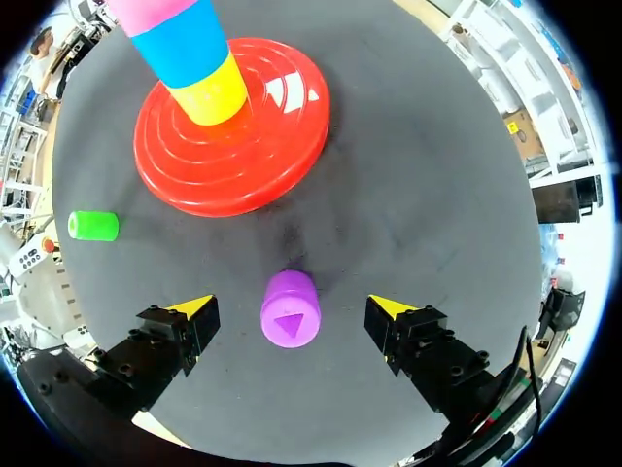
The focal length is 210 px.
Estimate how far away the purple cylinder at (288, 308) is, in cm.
9.8
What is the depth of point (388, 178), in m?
0.15
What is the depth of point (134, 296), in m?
0.14
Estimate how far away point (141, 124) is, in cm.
12.4
